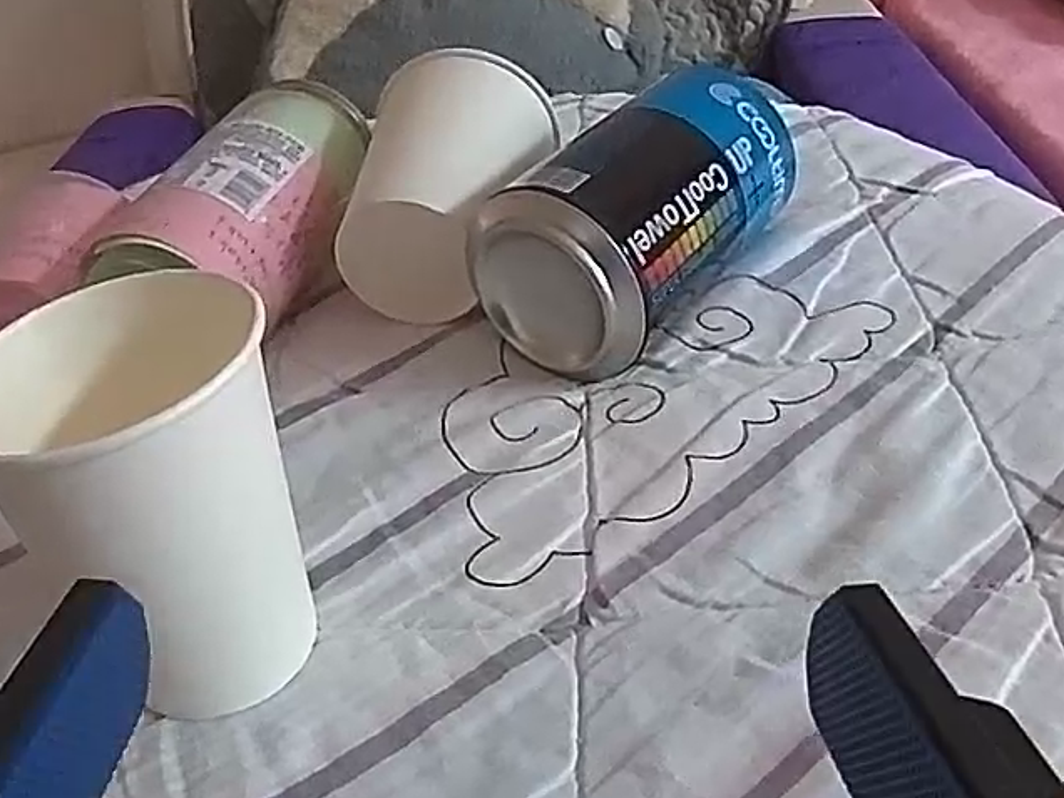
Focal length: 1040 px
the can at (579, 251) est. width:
5.6 cm
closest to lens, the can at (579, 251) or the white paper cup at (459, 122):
the can
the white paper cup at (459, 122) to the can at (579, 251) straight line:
9.2 cm
